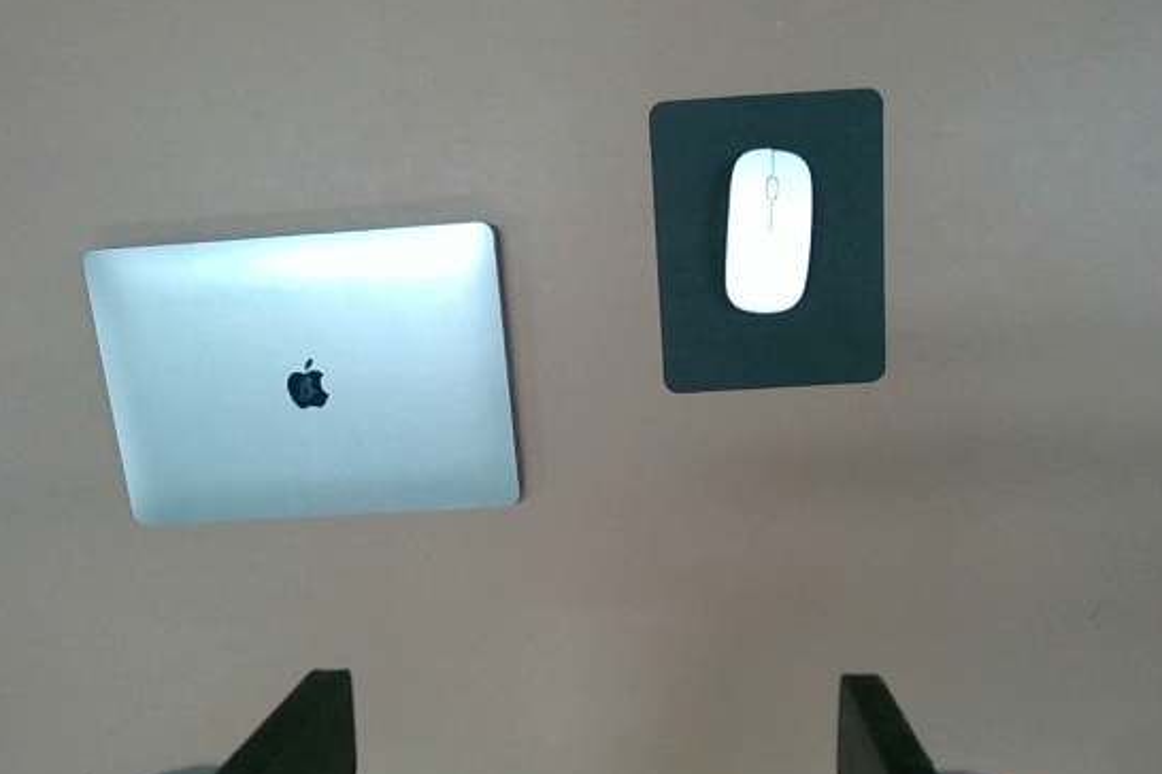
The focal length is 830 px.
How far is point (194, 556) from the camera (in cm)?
64.8
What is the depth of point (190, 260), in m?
0.601
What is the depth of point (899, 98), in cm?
57.7
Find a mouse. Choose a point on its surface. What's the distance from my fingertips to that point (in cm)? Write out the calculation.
Where the fingertips would meet: at (595, 716), depth ≈ 16.4 cm
Mouse: at (771, 181), depth ≈ 56.6 cm
Forward = object depth - fingertip depth = 56.6 - 16.4 = 40.2 cm
Right of the fingertips ≈ 9.6 cm
Down from the fingertips ≈ -21.5 cm
Distance = √(forward² + right² + down²) = √(40.2² + 9.6² + (-21.5)²) = 46.6 cm
